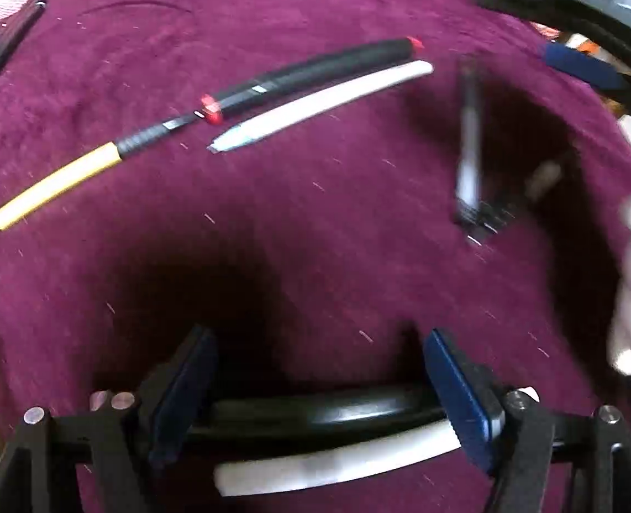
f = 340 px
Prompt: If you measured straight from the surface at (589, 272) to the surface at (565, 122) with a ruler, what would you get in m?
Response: 0.127 m.

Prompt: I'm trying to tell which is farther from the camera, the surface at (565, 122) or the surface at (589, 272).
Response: The surface at (565, 122).

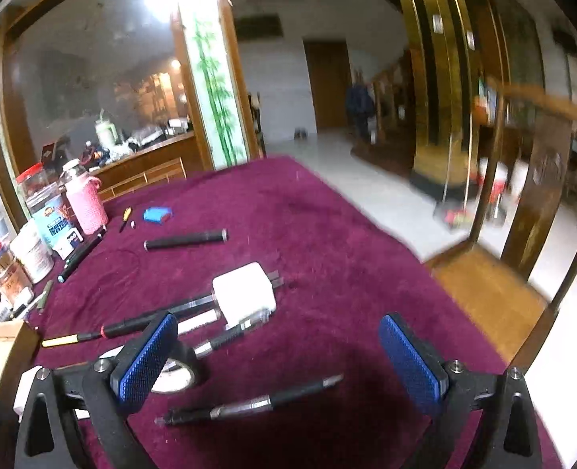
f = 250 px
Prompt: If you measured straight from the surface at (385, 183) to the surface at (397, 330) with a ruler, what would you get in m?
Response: 2.394 m.

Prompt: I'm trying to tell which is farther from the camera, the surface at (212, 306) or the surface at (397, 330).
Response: The surface at (212, 306).

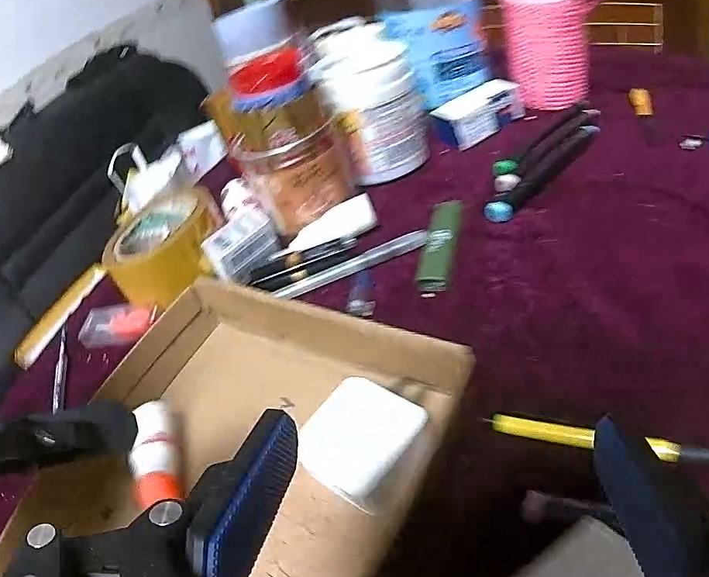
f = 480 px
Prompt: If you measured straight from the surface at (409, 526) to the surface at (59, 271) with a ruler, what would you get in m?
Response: 1.132 m.

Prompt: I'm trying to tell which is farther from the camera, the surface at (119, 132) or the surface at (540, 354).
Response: The surface at (119, 132).

